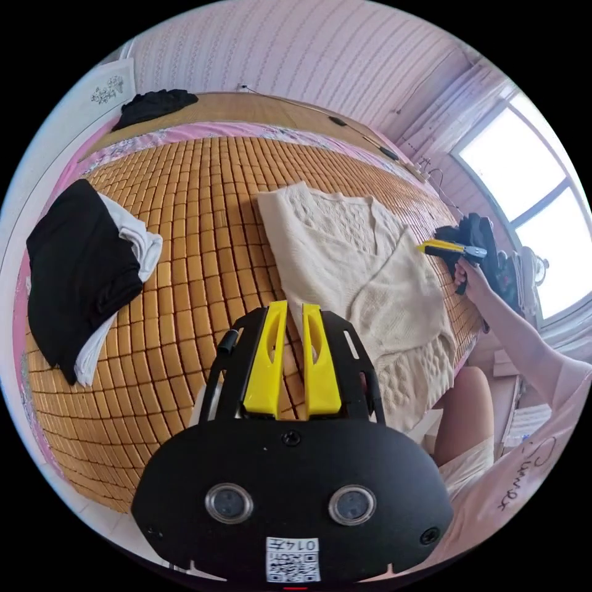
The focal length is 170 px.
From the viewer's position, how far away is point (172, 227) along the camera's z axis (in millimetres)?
236

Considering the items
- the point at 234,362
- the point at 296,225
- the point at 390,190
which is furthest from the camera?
the point at 390,190

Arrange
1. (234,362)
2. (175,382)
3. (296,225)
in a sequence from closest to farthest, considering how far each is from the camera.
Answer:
(234,362) → (175,382) → (296,225)

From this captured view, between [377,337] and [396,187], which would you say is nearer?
[377,337]

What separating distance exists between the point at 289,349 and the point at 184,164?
1.571 feet

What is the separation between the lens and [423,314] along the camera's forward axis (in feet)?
1.20

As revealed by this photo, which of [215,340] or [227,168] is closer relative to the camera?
[215,340]

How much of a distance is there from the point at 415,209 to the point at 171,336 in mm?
946

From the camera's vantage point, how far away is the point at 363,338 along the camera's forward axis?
0.914 feet

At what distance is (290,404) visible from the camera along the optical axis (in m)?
0.21

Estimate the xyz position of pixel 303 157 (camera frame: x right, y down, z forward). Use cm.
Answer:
(1.7, -45.9, 43.8)

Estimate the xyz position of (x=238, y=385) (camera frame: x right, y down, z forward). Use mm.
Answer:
(-25, 35, 66)

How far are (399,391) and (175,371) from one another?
374 millimetres

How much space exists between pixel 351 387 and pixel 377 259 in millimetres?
364

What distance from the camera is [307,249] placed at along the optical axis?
0.27 metres

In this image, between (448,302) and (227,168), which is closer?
(227,168)

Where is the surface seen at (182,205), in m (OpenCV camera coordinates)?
(-0.216, -0.180, 0.251)

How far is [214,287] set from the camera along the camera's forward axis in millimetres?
232

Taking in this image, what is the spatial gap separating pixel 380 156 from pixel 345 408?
123.3 centimetres

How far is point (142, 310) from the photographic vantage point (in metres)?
0.19

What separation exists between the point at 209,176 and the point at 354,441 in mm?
461

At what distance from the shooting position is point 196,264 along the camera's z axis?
233 mm

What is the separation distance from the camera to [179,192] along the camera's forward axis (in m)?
0.26
